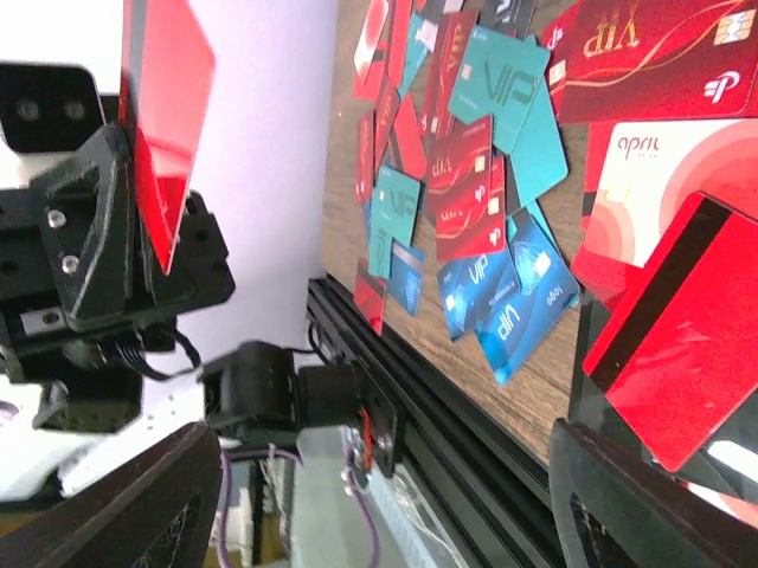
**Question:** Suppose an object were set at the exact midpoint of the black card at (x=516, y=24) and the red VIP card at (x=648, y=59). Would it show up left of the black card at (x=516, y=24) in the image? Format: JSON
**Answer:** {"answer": "no"}

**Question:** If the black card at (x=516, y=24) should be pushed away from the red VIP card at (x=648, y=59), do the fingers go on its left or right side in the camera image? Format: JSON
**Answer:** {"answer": "right"}

